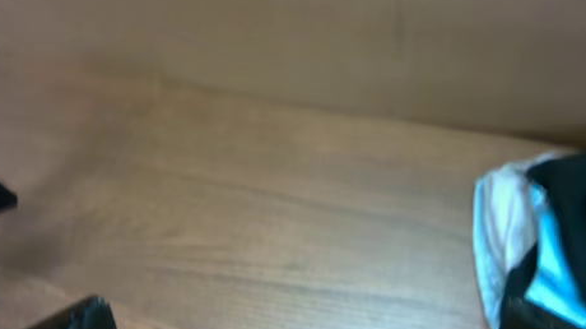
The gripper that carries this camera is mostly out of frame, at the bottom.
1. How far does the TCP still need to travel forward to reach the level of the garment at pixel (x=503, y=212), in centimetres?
Around 32.9 cm
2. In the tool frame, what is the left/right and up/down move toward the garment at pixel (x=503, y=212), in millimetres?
Right by 219 mm, down by 166 mm
